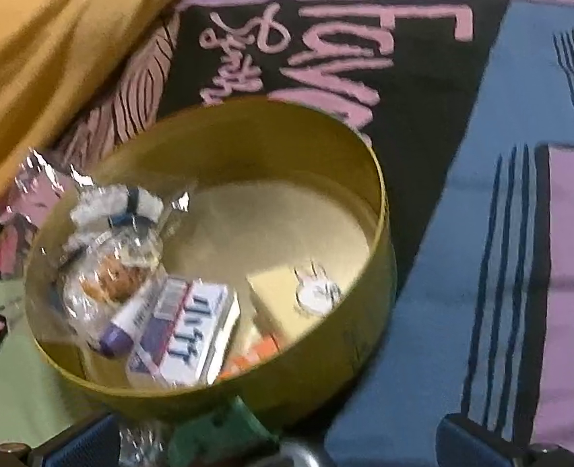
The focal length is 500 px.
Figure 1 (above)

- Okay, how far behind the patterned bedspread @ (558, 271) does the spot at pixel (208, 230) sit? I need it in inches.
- about 4.9 in
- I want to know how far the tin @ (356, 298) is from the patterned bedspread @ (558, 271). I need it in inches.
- about 6.3 in
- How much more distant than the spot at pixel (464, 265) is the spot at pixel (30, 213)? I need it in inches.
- about 6.6 in
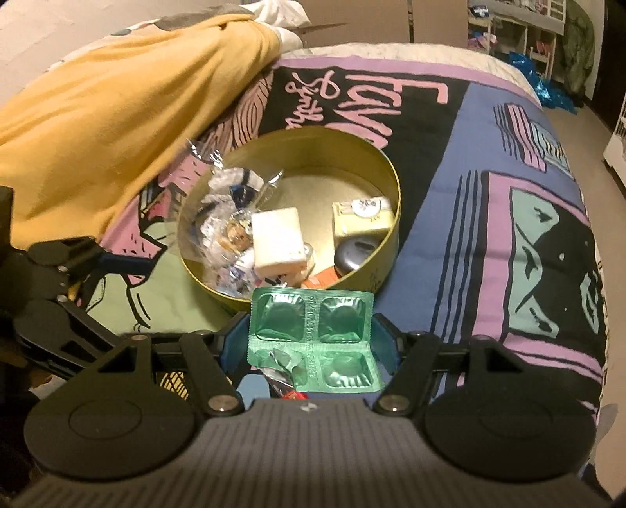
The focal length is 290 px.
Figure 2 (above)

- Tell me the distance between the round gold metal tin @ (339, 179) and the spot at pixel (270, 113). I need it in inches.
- about 11.1 in
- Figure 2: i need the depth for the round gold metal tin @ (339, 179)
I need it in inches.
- about 17.1 in
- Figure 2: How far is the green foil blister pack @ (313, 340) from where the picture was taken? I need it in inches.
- about 5.0 in
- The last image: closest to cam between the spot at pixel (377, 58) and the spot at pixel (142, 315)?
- the spot at pixel (142, 315)
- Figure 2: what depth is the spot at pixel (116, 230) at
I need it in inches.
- about 17.8 in
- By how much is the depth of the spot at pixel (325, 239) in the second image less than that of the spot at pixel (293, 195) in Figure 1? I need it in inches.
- 2.7 in
